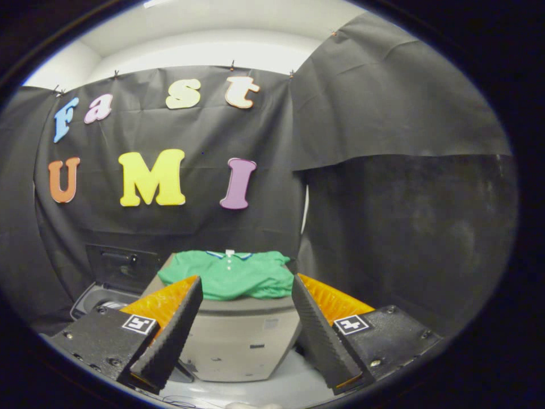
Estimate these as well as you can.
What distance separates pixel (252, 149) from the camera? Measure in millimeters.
The depth is 904 mm.
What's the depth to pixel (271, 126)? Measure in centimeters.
91.6 cm, roughly.
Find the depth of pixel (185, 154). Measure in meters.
0.793 m, roughly.
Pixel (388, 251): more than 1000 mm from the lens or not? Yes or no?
no
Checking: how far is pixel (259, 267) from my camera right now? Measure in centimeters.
About 45.7 cm.
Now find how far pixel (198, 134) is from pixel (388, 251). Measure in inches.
Straight line: 38.3 in.
